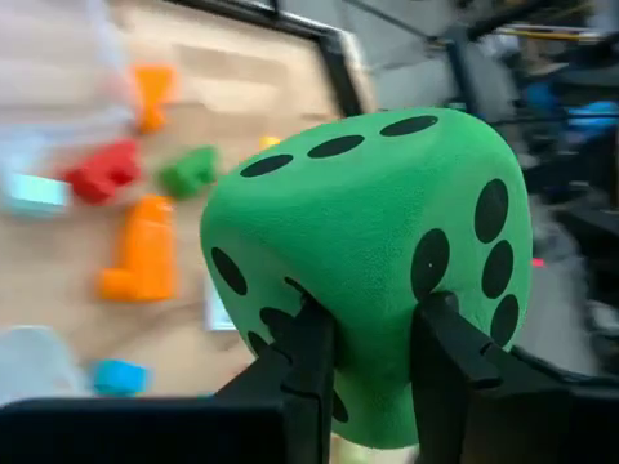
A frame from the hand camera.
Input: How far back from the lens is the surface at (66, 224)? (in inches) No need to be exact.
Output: Its depth is about 14 inches.
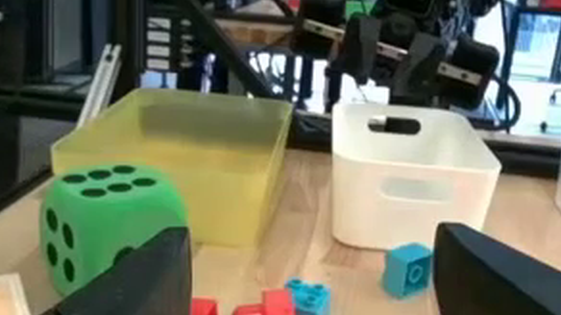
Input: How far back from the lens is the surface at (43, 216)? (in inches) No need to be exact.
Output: Its depth is about 17 inches.
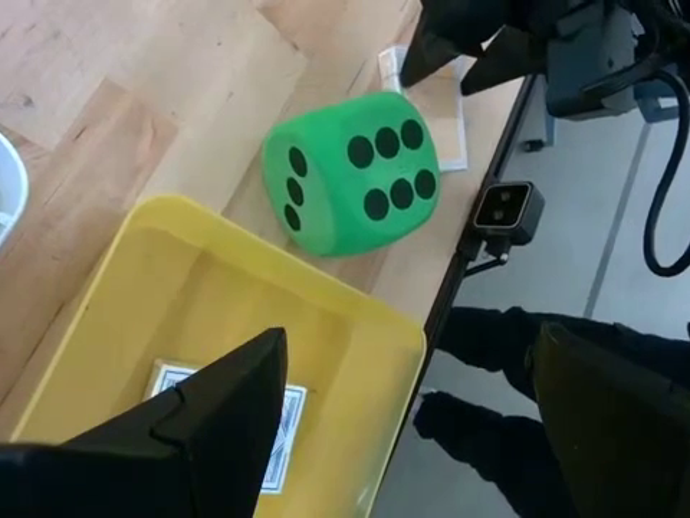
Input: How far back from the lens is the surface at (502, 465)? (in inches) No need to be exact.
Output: Its depth is about 33 inches.
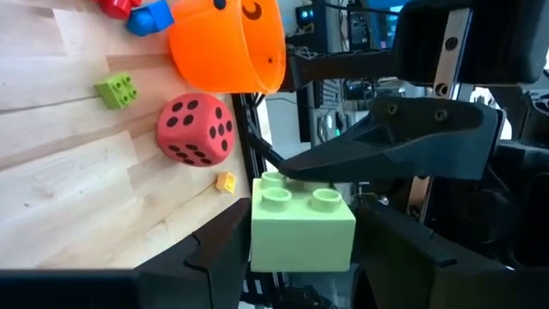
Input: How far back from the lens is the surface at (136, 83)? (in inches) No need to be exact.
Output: Its depth is about 14 inches.
